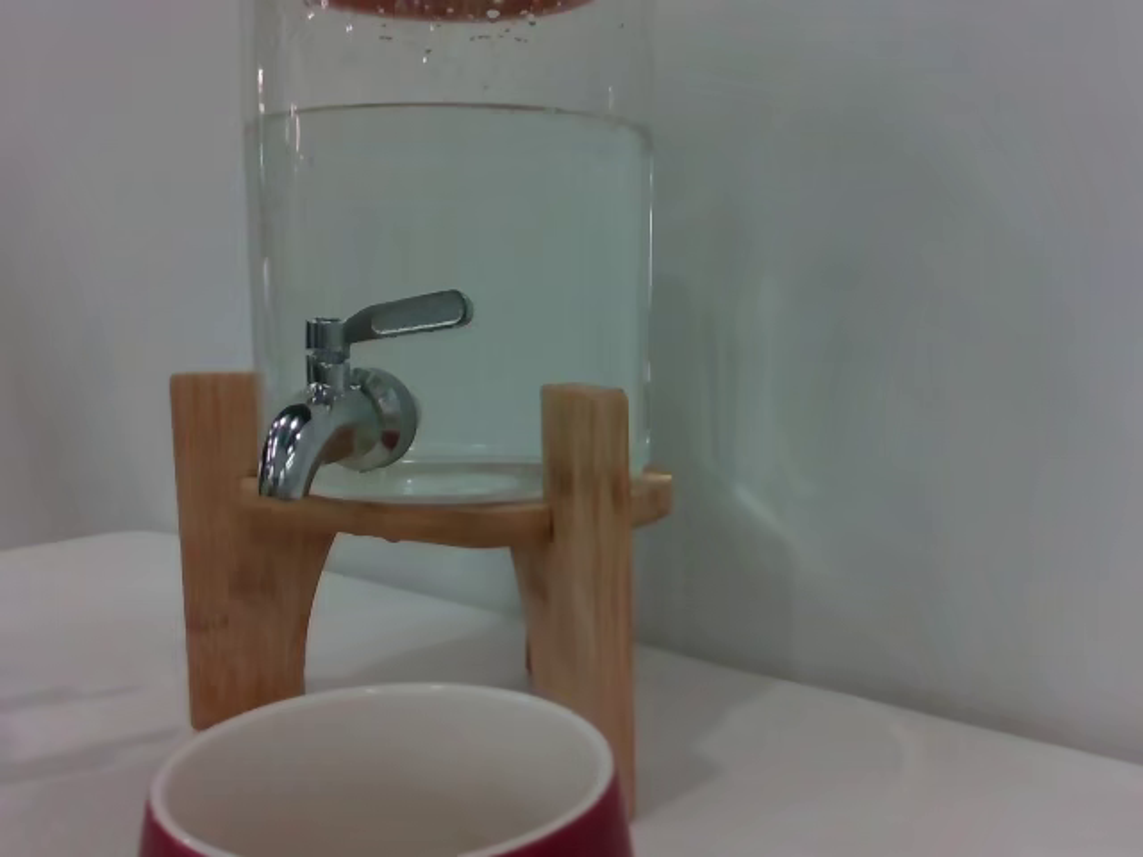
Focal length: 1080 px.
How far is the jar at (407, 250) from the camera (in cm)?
38.9
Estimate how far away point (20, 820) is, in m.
0.36
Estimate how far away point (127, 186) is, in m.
0.82
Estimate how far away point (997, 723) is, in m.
0.45
